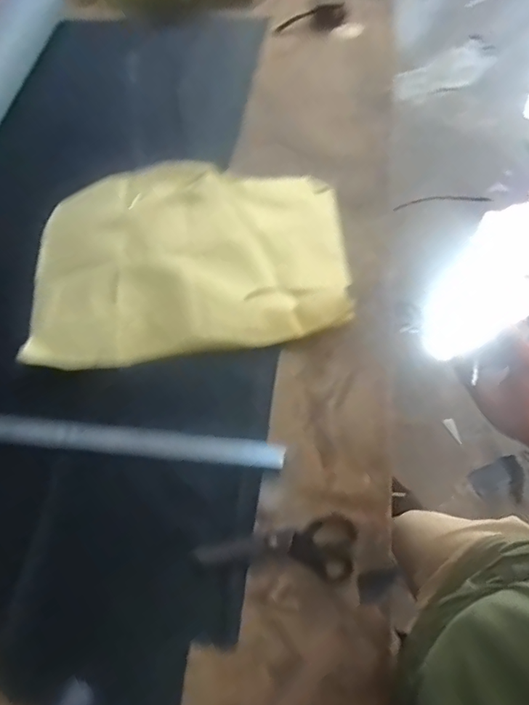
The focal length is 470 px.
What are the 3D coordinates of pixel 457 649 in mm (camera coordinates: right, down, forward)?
(160, 246, 393)

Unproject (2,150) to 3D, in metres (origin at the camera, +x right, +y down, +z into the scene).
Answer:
(-0.568, -0.437, 1.027)

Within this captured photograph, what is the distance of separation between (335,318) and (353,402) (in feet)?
0.415

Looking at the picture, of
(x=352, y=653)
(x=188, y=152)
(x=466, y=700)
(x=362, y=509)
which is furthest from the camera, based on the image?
(x=188, y=152)

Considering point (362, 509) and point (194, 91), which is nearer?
point (362, 509)

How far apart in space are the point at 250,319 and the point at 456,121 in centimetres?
187.7

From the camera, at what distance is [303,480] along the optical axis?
615 millimetres

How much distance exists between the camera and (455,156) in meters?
2.082

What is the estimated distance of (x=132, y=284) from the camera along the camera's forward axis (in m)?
0.752

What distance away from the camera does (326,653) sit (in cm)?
54.2

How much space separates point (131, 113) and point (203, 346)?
2.165 feet

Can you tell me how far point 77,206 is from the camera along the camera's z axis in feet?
2.814

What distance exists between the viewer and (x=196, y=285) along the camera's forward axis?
29.46 inches

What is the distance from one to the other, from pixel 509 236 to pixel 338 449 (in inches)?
59.41

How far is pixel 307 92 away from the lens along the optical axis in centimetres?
96.5

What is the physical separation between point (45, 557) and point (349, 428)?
0.434 metres

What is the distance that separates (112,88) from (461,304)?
1.372 meters

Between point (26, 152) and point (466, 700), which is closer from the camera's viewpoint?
point (466, 700)

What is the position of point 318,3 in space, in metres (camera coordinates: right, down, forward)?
(0.123, -0.791, 1.072)

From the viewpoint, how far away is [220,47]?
103.4 cm

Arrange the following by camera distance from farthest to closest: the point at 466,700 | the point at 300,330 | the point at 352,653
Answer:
the point at 300,330
the point at 352,653
the point at 466,700

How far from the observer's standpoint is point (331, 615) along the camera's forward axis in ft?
1.824
